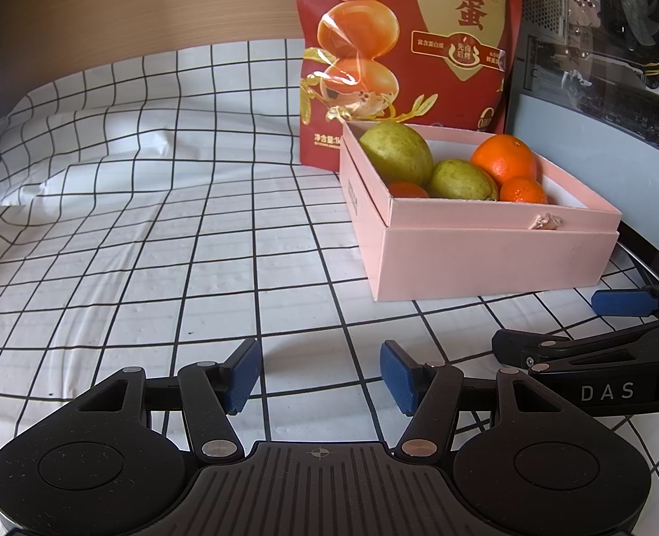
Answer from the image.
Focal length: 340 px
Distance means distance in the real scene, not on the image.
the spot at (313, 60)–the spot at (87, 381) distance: 36.4 cm
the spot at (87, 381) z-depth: 14.1 cm
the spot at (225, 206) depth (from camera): 30.9 cm
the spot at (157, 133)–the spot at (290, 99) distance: 17.5 cm
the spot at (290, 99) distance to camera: 40.1 cm
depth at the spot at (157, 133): 32.9 cm
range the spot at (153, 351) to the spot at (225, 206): 17.9 cm
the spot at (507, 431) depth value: 6.2 cm
